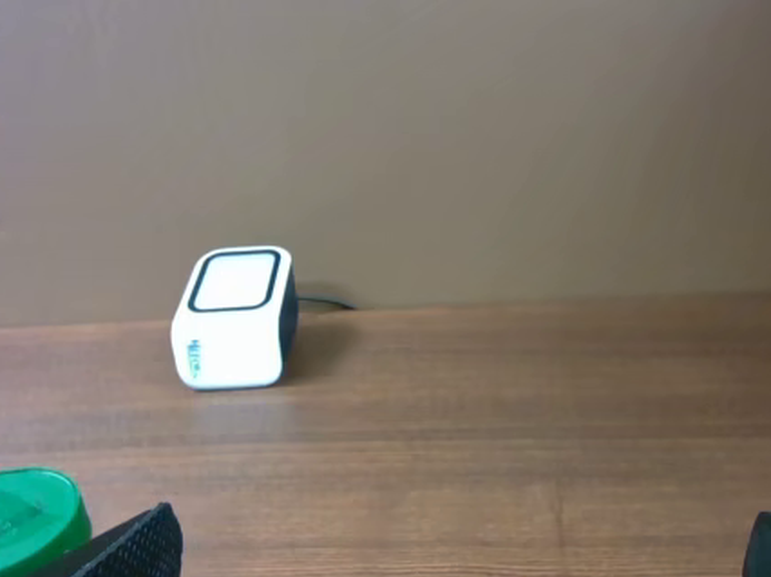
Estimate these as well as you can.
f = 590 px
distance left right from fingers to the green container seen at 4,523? Left 196 mm
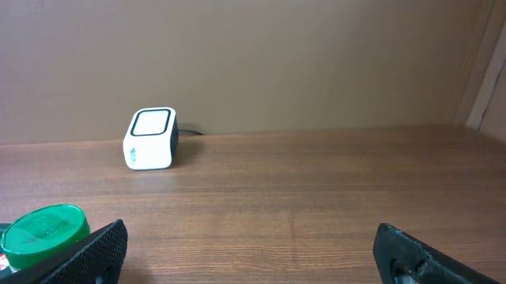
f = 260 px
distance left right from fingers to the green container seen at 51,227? Left 195 mm
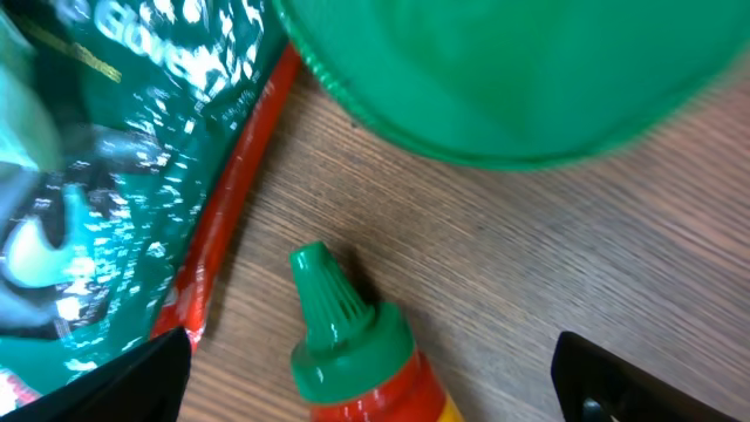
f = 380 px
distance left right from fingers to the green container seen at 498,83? Right 42 mm
